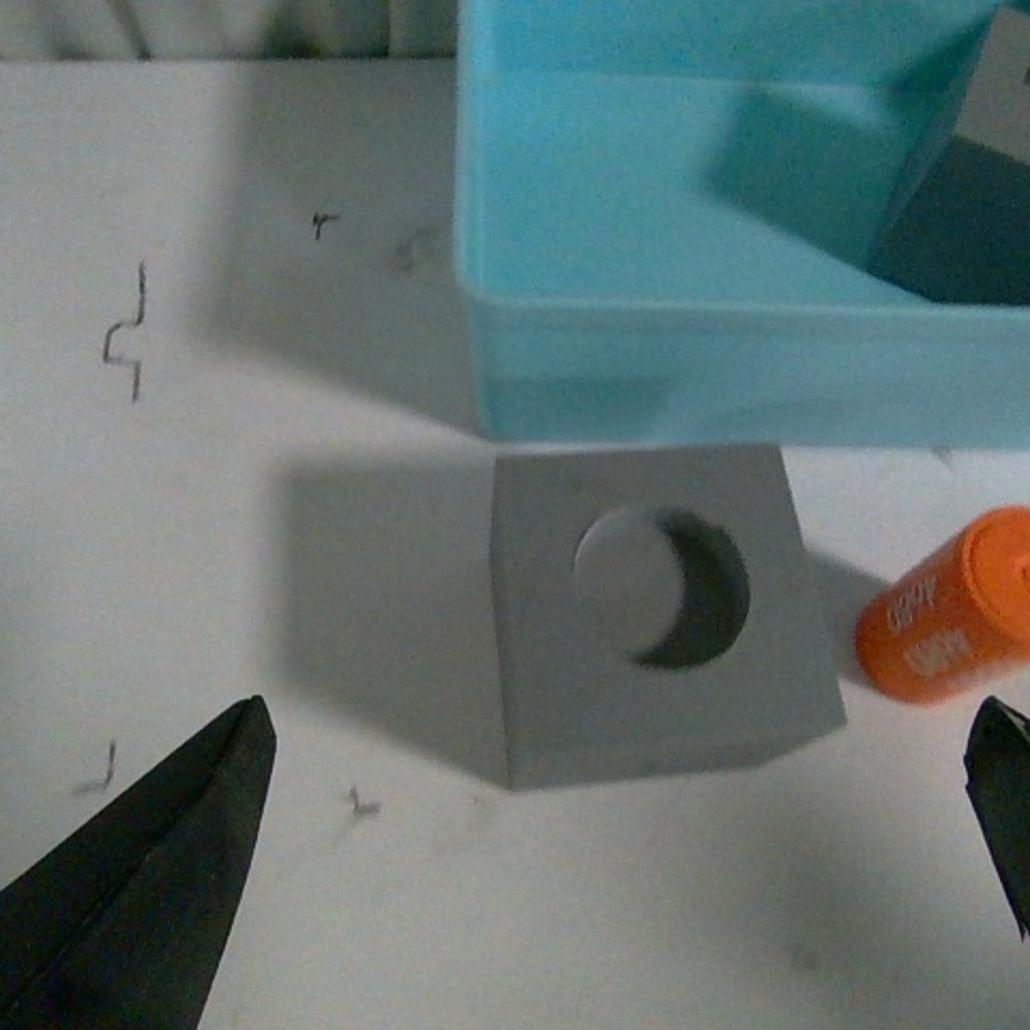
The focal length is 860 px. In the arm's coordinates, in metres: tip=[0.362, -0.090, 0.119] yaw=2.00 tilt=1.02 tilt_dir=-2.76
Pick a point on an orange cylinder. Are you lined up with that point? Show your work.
Orange cylinder: at (1013, 591)
Spot straight below the gripper: (494, 887)
Error right in the image ~ 0.146 m
Error up in the image ~ 0.075 m
Image right, in the arm's axes = (cos(yaw), sin(yaw)) = (cos(2.00), sin(2.00)) = (-0.416, 0.909)
Image up, in the arm's axes = (-sin(yaw), cos(yaw)) = (-0.909, -0.416)
Move = error right * image right + error up * image up = 0.146 * (-0.416, 0.909) + 0.075 * (-0.909, -0.416) = (-0.129, 0.102) m
New position = tip + move = (0.362, -0.090) + (-0.129, 0.102) = (0.233, 0.012) m
Distance to move = sqrt((-0.129)**2 + 0.102**2) = 0.164 m
Lined up (within 0.02 m)? 0.164 >= 0.02, so no
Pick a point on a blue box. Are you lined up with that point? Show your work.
Blue box: at (681, 166)
Spot straight below the gripper: (494, 887)
Error right in the image ~ 0.081 m
Error up in the image ~ 0.327 m
Image right, in the arm's axes = (cos(yaw), sin(yaw)) = (cos(2.00), sin(2.00)) = (-0.416, 0.909)
Image up, in the arm's axes = (-sin(yaw), cos(yaw)) = (-0.909, -0.416)
Move = error right * image right + error up * image up = 0.081 * (-0.416, 0.909) + 0.327 * (-0.909, -0.416) = (-0.331, -0.062) m
New position = tip + move = (0.362, -0.090) + (-0.331, -0.062) = (0.031, -0.152) m
Distance to move = sqrt((-0.331)**2 + (-0.062)**2) = 0.337 m
Lined up (within 0.02 m)? 0.337 >= 0.02, so no
